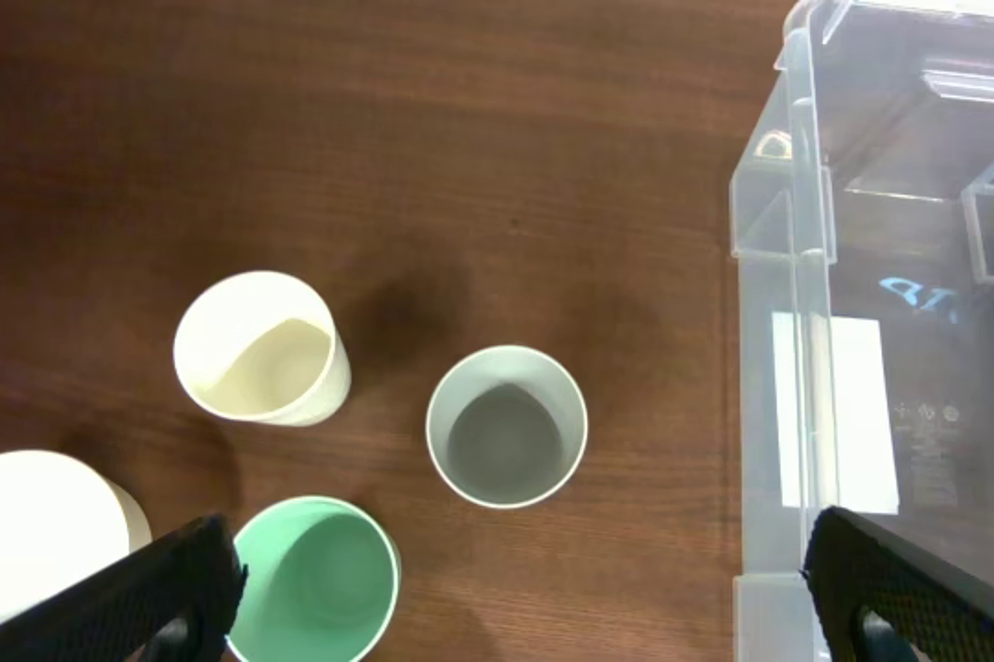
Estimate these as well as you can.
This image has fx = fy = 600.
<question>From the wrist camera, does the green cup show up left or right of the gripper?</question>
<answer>left</answer>
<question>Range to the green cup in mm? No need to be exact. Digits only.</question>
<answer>334</answer>
